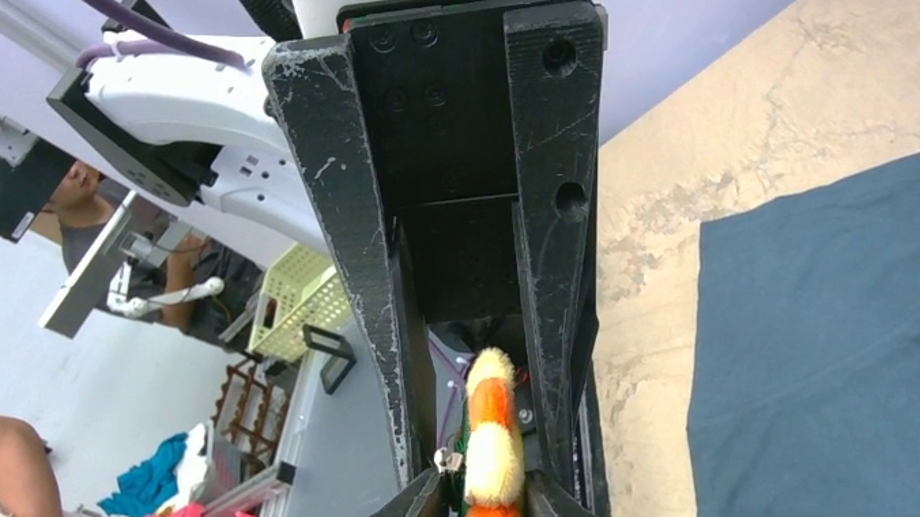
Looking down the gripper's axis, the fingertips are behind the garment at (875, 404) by 14 cm.
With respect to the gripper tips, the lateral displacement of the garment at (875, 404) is 23 cm right.
